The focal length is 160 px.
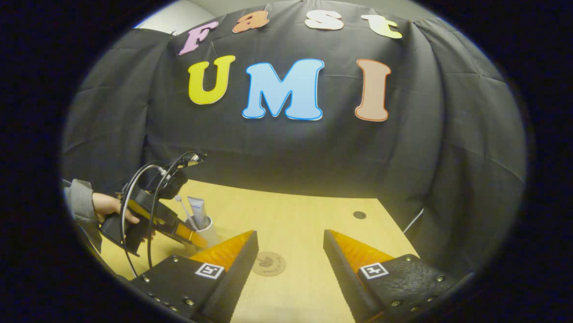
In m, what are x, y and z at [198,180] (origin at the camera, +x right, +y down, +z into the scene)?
(-0.534, 0.123, 0.837)

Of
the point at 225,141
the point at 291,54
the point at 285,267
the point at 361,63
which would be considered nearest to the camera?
the point at 285,267

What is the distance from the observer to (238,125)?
28.18 inches

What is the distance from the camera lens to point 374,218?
49.7 cm

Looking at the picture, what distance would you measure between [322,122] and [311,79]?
218mm

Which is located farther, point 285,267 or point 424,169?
point 424,169

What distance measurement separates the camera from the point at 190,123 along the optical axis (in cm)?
76.5

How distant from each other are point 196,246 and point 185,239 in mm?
36

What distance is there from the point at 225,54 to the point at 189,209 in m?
0.896

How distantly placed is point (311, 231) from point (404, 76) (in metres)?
0.838

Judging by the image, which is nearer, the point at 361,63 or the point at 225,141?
the point at 361,63

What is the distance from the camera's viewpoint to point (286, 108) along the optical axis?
635mm

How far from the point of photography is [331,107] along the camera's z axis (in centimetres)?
57.7

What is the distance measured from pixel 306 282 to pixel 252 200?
0.435m

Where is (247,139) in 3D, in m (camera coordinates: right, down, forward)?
(-0.182, -0.120, 0.716)

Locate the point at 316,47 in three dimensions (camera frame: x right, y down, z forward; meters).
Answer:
(0.124, -0.587, 0.517)

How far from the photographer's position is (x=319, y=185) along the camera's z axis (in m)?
0.690

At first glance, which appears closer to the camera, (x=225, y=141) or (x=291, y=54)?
(x=291, y=54)

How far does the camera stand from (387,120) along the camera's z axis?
54.8 cm

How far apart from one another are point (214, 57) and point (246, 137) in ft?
1.980

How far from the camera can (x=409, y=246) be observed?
311 millimetres

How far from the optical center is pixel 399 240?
354mm

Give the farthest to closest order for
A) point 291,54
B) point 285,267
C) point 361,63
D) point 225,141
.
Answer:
1. point 225,141
2. point 291,54
3. point 361,63
4. point 285,267
